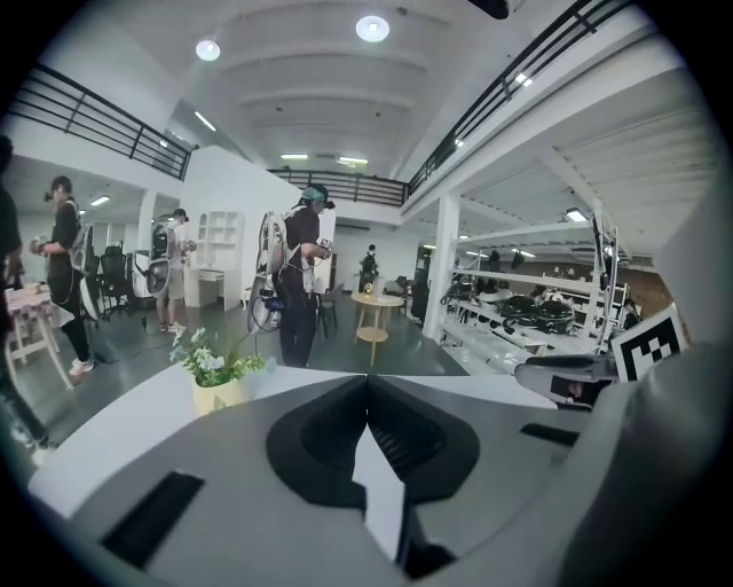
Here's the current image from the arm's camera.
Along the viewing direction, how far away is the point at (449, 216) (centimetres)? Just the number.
279.5
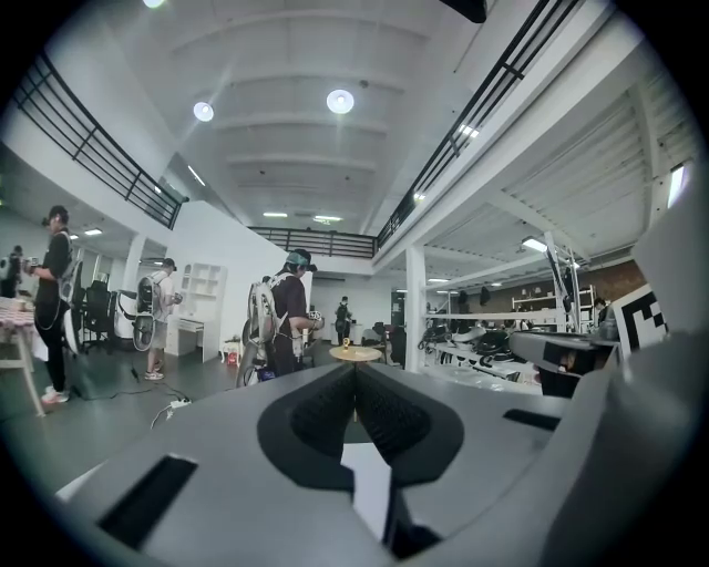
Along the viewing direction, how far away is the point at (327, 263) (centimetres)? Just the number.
603.0
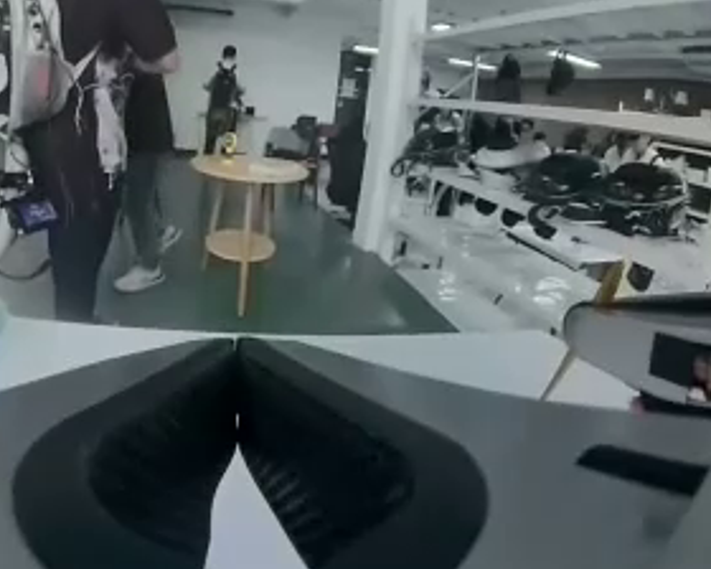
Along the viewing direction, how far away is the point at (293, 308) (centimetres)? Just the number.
239.1
